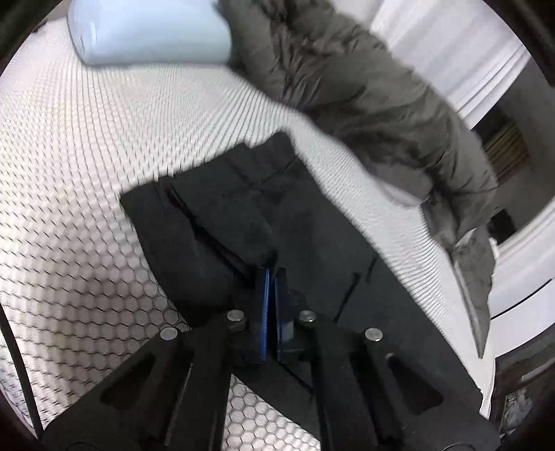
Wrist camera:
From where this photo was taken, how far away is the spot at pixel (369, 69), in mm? 329 millimetres.
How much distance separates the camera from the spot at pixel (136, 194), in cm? 14.6 centimetres.
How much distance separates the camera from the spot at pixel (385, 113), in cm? 36.6 centimetres.
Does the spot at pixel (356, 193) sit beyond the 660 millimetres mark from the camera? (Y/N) N.
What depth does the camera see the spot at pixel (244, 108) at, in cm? 31.3 centimetres.
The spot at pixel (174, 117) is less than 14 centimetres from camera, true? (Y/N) N.
